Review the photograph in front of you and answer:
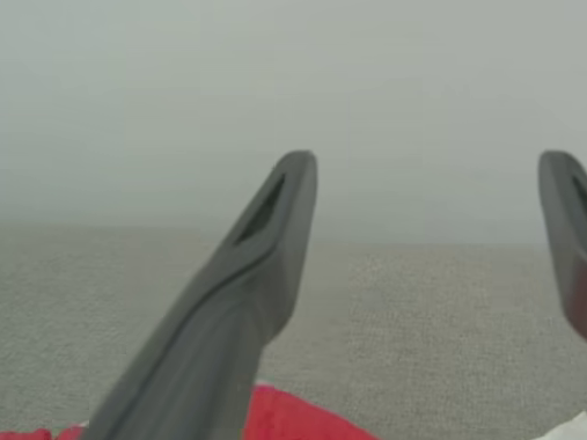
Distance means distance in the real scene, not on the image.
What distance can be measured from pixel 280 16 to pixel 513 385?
43.2 centimetres

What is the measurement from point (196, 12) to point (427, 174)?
307mm

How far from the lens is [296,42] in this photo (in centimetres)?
59.2

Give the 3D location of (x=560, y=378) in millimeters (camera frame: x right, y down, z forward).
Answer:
(149, 91, 308)

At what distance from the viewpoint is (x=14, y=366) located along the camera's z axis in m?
0.397

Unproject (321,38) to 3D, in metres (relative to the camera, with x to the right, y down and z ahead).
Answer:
(0.027, -0.190, 0.581)

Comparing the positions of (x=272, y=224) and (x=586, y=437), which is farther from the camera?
(x=586, y=437)

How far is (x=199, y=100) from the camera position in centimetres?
66.9

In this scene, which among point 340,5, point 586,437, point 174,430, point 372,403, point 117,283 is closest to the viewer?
point 174,430

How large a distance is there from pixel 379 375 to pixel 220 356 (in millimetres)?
275

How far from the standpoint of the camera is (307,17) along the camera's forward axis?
1.883 ft

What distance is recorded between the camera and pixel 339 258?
0.455 metres

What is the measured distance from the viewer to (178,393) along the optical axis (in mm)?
72

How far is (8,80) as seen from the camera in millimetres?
746

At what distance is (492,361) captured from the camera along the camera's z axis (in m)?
0.329

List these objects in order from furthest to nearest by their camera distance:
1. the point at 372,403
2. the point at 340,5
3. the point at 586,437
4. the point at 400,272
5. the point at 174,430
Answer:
the point at 340,5 > the point at 400,272 > the point at 372,403 > the point at 586,437 > the point at 174,430

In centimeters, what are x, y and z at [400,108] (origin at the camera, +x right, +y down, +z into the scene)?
(11.2, -11.9, 59.0)

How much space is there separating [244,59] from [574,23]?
350mm

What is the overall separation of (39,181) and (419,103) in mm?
517

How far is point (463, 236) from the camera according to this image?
644 mm

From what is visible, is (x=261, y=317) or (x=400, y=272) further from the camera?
(x=400, y=272)

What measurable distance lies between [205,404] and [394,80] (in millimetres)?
543

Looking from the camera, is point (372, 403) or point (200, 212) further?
point (200, 212)
